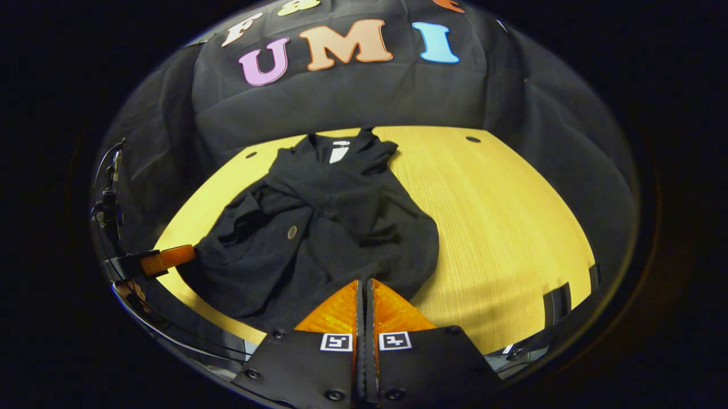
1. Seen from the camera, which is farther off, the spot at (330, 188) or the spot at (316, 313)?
the spot at (330, 188)
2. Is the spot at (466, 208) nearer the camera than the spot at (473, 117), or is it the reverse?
the spot at (466, 208)
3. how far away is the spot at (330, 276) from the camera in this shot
around 21.6 cm
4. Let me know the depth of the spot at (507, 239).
around 22.3 cm
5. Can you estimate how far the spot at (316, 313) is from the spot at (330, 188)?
around 25.7 cm
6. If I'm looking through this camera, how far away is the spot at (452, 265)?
around 21.0 cm
